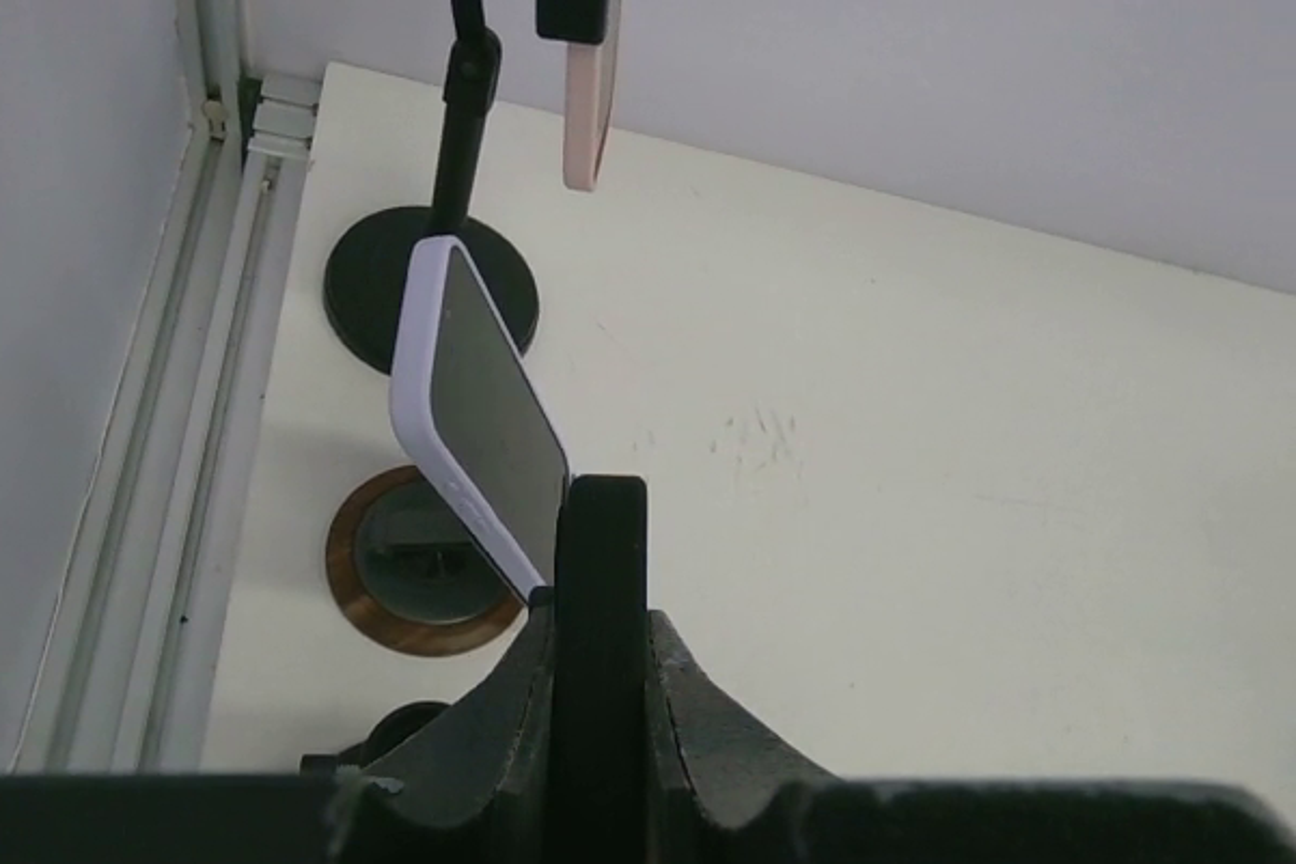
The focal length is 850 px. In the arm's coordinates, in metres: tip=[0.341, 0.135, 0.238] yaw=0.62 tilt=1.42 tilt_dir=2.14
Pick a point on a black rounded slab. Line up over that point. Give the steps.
Black rounded slab: at (602, 714)
Going straight down, the gripper lands at: (601, 627)
Gap right in the image ≈ -0.009 m
Gap up in the image ≈ -0.026 m
Image right, in the arm's axes = (cos(yaw), sin(yaw)) = (cos(0.62), sin(0.62)) = (0.814, 0.581)
Image up, in the arm's axes = (-sin(yaw), cos(yaw)) = (-0.581, 0.814)
Move = gap right × image right + gap up × image up = -0.009 × (0.814, 0.581) + (-0.026) × (-0.581, 0.814) = (0.008, -0.026) m
Goal = tip + move = (0.341, 0.135) + (0.008, -0.026) = (0.349, 0.109) m
Distance to move = √(0.008² + (-0.026)²) = 0.027 m
Lined up before moving (within 0.02 m)? 0.027 ≥ 0.02, so no
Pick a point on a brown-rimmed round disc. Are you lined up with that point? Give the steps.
Brown-rimmed round disc: at (415, 572)
Going straight down, the gripper lands at: (601, 627)
Gap right in the image ≈ -0.021 m
Gap up in the image ≈ 0.108 m
Image right, in the arm's axes = (cos(yaw), sin(yaw)) = (cos(0.62), sin(0.62)) = (0.814, 0.581)
Image up, in the arm's axes = (-sin(yaw), cos(yaw)) = (-0.581, 0.814)
Move = gap right × image right + gap up × image up = -0.021 × (0.814, 0.581) + 0.108 × (-0.581, 0.814) = (-0.080, 0.076) m
Goal = tip + move = (0.341, 0.135) + (-0.080, 0.076) = (0.261, 0.211) m
Distance to move = √((-0.080)² + 0.076²) = 0.110 m
Lined up (within 0.02 m)? 0.110 ≥ 0.02, so no
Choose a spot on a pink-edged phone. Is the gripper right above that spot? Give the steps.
Pink-edged phone: at (589, 108)
Going straight down, the gripper lands at: (601, 627)
Gap right in the image ≈ 0.008 m
Gap up in the image ≈ 0.216 m
Image right, in the arm's axes = (cos(yaw), sin(yaw)) = (cos(0.62), sin(0.62)) = (0.814, 0.581)
Image up, in the arm's axes = (-sin(yaw), cos(yaw)) = (-0.581, 0.814)
Move = gap right × image right + gap up × image up = 0.008 × (0.814, 0.581) + 0.216 × (-0.581, 0.814) = (-0.119, 0.180) m
Goal = tip + move = (0.341, 0.135) + (-0.119, 0.180) = (0.222, 0.315) m
Distance to move = √((-0.119)² + 0.180²) = 0.216 m
Lined up (within 0.02 m)? 0.216 ≥ 0.02, so no
